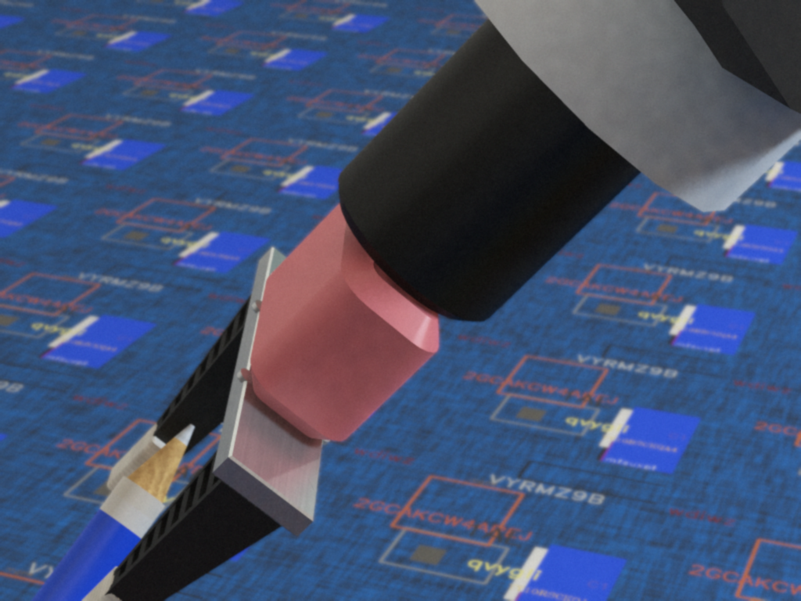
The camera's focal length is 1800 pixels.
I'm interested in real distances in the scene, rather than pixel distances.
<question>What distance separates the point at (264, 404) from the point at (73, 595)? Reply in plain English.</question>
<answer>The real-world distance between the point at (264, 404) and the point at (73, 595) is approximately 82 millimeters.</answer>
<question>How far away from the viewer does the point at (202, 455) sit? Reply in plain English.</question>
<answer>The distance between the lens and the point at (202, 455) is 1292 millimeters.</answer>
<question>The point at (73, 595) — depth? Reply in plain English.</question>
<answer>From the viewpoint of this photo, the point at (73, 595) is 432 millimeters away.</answer>
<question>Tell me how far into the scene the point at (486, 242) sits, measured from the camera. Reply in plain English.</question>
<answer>The estimated depth of the point at (486, 242) from the camera is 371 millimeters.</answer>
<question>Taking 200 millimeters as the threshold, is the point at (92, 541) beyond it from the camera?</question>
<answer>yes</answer>
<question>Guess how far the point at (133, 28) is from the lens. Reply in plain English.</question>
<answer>From the lens, the point at (133, 28) is about 2504 millimeters away.</answer>
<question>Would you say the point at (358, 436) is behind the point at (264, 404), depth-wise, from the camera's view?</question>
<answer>yes</answer>
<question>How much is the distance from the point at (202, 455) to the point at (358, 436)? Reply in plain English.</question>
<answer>Measured point to point, the point at (202, 455) and the point at (358, 436) are 117 millimeters apart.</answer>
